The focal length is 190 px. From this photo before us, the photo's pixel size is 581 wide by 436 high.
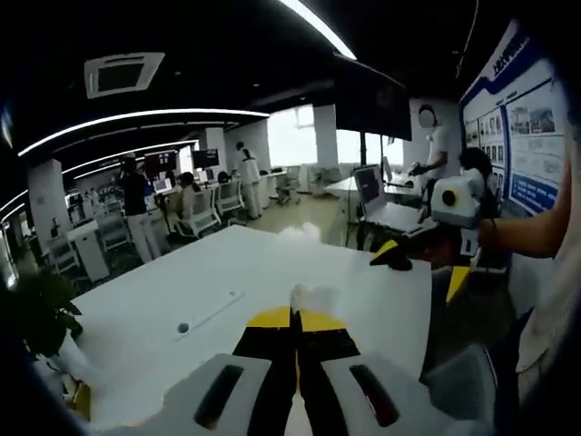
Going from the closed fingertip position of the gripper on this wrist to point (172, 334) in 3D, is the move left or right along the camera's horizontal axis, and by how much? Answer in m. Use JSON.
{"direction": "left", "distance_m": 0.352}

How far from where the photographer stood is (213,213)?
260.2 cm

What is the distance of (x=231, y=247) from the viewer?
37.75 inches

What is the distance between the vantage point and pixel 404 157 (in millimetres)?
3797

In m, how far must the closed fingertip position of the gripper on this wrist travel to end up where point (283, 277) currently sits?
0.58

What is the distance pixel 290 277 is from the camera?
683 millimetres

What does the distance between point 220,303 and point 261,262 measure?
27.9cm

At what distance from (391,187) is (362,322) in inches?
58.25

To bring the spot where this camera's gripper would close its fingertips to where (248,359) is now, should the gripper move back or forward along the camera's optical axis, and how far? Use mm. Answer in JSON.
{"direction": "back", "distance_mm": 72}

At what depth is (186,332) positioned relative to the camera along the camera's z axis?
41.6 cm

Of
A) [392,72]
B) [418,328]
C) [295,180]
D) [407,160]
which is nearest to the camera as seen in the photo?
[418,328]

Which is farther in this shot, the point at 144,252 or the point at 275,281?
the point at 144,252

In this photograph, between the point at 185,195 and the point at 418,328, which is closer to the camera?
the point at 418,328

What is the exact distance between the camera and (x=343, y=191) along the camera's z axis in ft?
7.31

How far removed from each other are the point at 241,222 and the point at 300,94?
3.39 meters

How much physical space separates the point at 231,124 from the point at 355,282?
23.582 feet

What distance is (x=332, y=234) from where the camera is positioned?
2.92 m

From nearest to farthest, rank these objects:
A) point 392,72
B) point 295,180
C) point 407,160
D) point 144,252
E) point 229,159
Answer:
point 144,252 → point 392,72 → point 407,160 → point 295,180 → point 229,159

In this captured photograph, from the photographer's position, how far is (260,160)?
6116mm

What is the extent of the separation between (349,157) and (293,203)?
74.18 inches

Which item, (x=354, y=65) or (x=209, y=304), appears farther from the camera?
(x=354, y=65)

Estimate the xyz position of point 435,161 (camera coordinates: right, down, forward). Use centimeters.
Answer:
(160.0, -64.4, 168.3)

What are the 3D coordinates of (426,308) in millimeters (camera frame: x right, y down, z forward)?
(390, 267, 424)

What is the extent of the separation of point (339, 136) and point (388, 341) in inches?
199.23

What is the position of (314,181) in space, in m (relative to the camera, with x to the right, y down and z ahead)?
(0.545, -0.994, 5.121)

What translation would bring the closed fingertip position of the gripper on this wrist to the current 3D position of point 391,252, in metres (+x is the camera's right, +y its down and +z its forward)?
(0.134, -0.005, 0.109)

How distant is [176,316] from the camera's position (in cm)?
47.4
